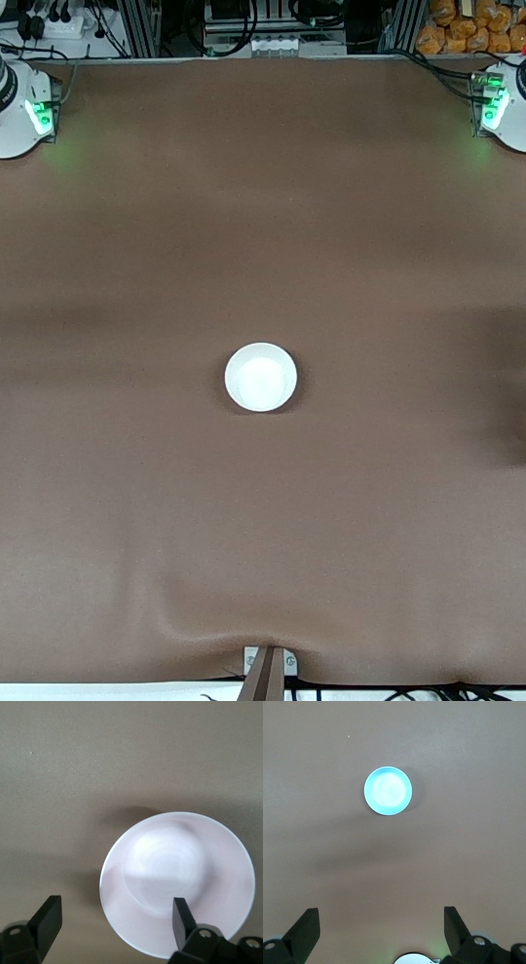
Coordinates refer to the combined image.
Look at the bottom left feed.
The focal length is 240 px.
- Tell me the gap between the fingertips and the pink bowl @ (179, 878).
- From the fingertips, the distance to the pink bowl @ (179, 878) comes to 3.3 inches.
